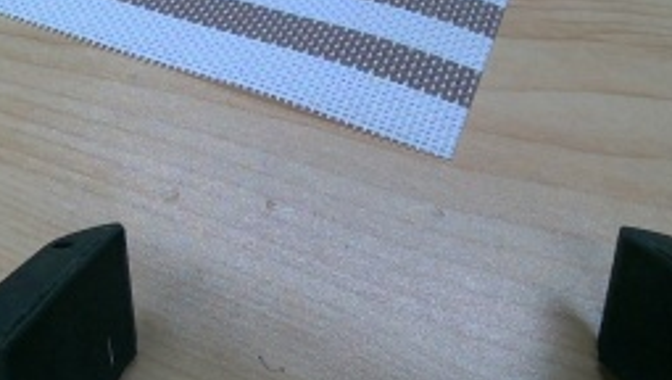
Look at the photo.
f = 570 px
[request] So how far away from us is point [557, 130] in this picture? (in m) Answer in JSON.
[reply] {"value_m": 0.127}
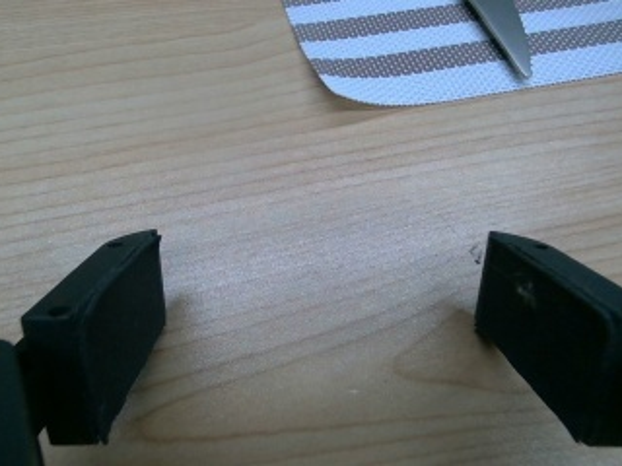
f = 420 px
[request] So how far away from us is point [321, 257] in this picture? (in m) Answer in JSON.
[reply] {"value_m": 0.112}
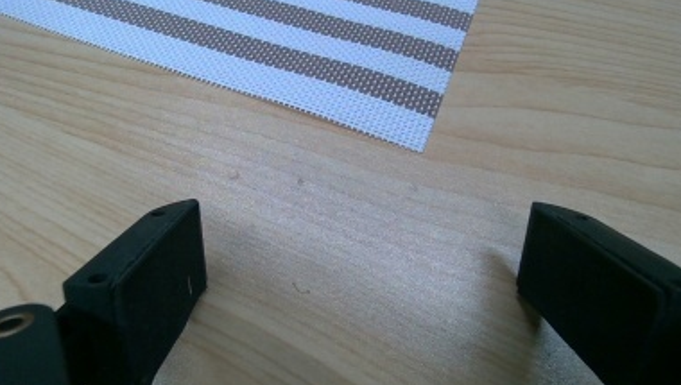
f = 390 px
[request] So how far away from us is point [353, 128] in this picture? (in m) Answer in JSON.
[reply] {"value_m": 0.127}
